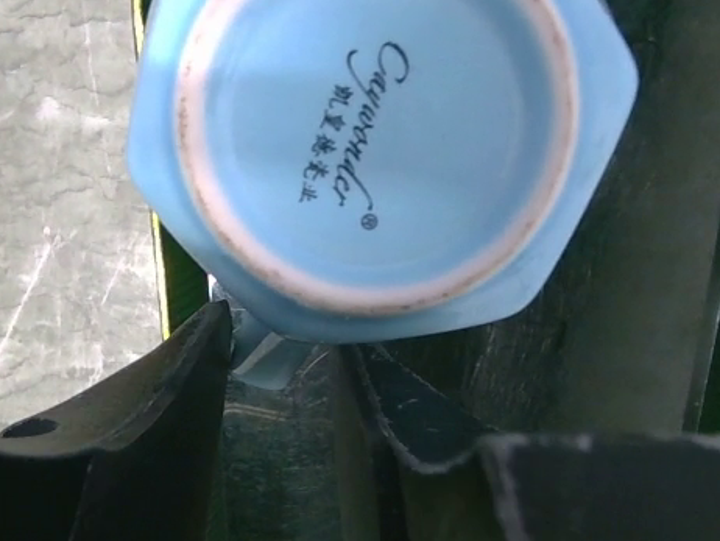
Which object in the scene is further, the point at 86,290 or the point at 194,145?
the point at 86,290

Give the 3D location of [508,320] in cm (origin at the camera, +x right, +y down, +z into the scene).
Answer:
(4.7, 1.6, 20.1)

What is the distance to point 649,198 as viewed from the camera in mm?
189

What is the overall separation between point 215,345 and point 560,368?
12.4 centimetres

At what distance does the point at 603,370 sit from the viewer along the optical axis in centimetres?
20.7

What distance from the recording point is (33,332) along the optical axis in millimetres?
203

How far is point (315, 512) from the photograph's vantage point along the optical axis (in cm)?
22.5

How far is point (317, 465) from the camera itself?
21.8cm

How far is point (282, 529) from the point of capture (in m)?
0.227

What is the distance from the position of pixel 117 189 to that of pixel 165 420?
12.1 cm

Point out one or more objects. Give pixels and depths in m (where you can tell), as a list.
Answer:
- blue mug (376, 103)
- dark tray (680, 212): 0.190 m

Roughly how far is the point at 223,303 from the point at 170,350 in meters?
0.036

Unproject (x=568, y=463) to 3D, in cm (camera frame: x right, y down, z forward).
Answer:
(1.1, 1.1, 3.5)

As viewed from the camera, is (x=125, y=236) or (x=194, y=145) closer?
(x=194, y=145)

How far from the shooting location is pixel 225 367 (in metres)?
0.144

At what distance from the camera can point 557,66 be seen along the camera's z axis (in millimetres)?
79

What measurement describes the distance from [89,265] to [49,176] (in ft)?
0.103
